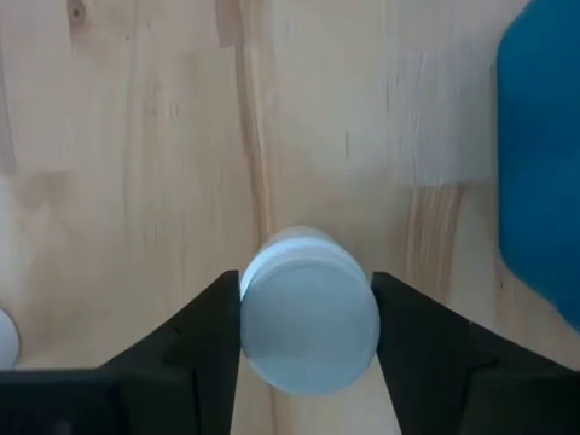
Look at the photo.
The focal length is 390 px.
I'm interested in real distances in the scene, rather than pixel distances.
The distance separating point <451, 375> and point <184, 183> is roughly 0.136 metres.
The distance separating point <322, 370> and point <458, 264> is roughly 0.100 metres.
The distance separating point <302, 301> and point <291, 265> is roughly 0.009 metres.
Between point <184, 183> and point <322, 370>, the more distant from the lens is point <184, 183>.
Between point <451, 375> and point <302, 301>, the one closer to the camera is point <451, 375>.
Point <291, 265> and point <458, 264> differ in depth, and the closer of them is point <291, 265>.
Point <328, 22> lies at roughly 0.165 metres from the camera.
